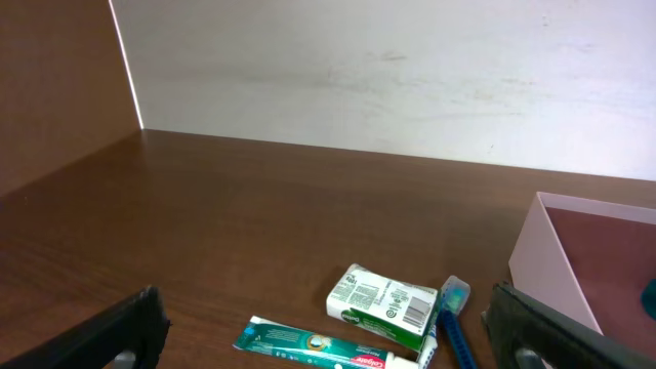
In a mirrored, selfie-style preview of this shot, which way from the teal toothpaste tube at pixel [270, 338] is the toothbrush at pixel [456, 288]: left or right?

Left.

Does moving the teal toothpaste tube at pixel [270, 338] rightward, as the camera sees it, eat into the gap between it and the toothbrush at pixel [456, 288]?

Yes.

